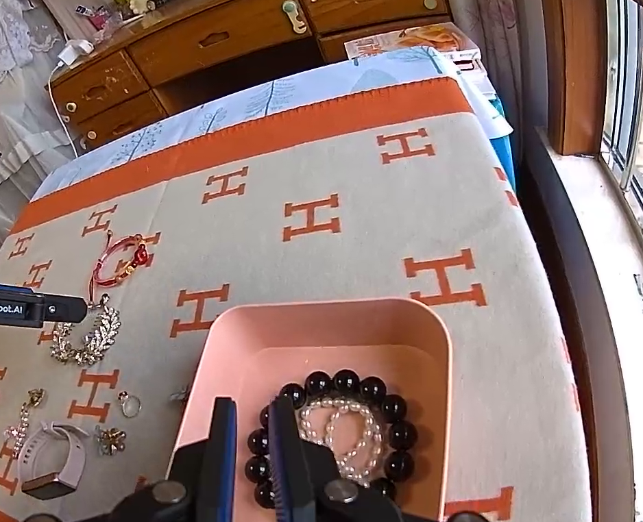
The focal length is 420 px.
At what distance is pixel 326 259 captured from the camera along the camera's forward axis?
0.971ft

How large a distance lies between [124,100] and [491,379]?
1.235m

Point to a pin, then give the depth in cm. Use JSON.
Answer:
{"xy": [22, 420], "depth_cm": 27.7}

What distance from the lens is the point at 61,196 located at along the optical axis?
0.541 m

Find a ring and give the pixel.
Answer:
(131, 403)

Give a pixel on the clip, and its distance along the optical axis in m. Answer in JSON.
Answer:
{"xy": [88, 338], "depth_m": 0.318}

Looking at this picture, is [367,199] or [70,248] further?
[70,248]

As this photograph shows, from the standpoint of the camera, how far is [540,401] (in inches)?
7.47

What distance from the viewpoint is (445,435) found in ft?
0.511

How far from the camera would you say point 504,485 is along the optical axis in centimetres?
16.8

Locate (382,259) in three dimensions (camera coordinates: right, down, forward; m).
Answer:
(0.042, -0.001, 0.282)

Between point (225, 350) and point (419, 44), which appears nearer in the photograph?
point (225, 350)

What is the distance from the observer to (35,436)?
25.4 cm

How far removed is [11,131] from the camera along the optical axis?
105.7 cm

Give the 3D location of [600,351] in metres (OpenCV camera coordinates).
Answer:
(0.484, 0.136, 0.587)

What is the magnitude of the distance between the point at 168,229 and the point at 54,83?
1.067m

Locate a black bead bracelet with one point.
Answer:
(399, 431)

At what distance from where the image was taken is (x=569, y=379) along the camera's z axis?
0.192 metres

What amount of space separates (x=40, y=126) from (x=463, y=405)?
147.8 centimetres

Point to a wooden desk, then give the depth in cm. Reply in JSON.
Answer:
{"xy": [249, 27], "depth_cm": 92.2}

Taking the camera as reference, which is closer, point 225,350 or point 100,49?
point 225,350

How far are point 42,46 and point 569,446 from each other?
164.9 centimetres

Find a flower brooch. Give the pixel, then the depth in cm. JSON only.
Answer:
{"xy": [111, 438], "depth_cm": 24.2}
